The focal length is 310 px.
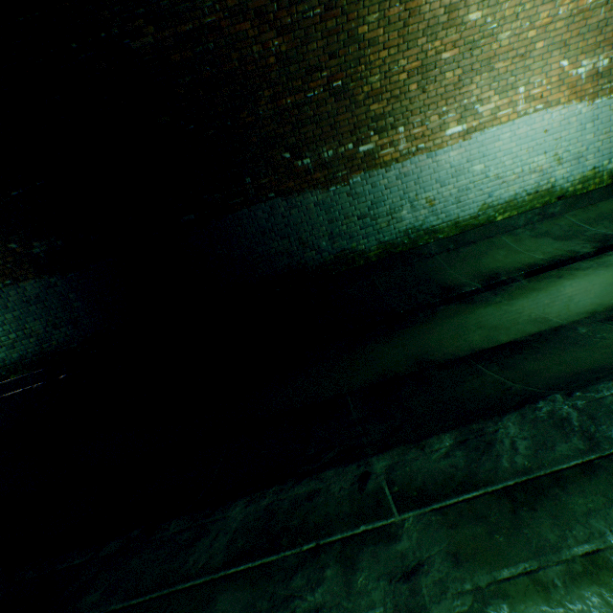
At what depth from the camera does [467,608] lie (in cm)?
108

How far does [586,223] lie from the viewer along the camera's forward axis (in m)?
5.50

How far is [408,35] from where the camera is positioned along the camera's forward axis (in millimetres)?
4648

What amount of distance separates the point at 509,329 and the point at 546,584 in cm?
301

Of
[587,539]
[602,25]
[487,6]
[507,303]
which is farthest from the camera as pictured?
[602,25]

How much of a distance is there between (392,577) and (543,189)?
7.07m

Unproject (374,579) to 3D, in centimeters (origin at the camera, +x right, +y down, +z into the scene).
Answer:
(28, 111, 124)

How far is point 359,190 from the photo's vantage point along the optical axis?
5.60 meters

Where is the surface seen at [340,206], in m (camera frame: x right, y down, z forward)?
(0.63, -1.85, 5.65)

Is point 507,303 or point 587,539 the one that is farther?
point 507,303

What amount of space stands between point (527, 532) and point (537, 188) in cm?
660

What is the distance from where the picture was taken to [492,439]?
169 centimetres

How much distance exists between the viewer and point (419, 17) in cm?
451

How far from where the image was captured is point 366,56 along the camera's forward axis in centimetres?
471

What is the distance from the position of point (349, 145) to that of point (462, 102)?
2.07m

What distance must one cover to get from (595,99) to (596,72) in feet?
1.36

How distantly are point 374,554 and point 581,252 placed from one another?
5.54m

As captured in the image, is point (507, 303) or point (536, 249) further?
point (536, 249)

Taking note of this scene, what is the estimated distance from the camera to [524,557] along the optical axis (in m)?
1.16

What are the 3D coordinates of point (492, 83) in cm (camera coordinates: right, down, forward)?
(318, -381, 524)

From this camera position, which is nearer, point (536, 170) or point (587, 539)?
point (587, 539)

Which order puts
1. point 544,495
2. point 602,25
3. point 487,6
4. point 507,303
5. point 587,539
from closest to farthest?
point 587,539 → point 544,495 → point 507,303 → point 487,6 → point 602,25

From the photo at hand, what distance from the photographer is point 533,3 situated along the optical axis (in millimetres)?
4711
